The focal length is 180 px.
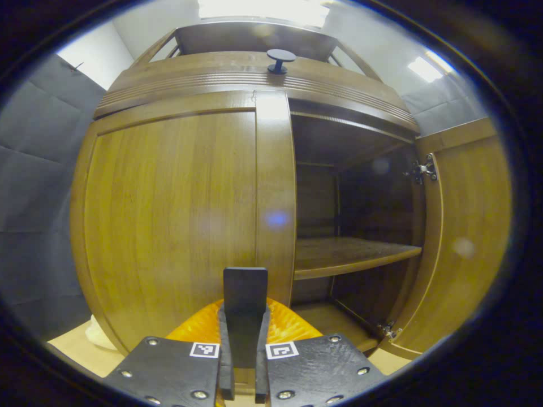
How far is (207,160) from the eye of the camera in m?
0.071

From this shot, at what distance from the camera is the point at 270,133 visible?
0.239 ft

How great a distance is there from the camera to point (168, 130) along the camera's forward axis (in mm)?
68

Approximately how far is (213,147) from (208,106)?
0.026 metres

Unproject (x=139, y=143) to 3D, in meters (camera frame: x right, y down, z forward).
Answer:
(-0.061, -0.034, 0.066)

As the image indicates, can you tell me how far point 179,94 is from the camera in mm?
69

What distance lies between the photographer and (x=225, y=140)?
72 millimetres

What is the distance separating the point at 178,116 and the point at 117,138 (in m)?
0.036

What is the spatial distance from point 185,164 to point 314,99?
0.078 m

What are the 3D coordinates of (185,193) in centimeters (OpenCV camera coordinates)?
(-3.5, -0.5, 6.9)

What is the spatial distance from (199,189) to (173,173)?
0.015 m

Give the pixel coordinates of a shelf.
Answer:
[352,255]

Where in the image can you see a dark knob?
(280, 59)

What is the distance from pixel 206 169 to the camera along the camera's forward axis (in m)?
0.071

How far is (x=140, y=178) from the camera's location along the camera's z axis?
6.6 cm

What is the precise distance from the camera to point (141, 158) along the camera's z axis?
0.216 ft

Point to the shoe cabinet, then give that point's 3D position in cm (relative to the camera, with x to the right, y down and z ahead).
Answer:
[193,85], at (-3.7, -7.2, 7.0)
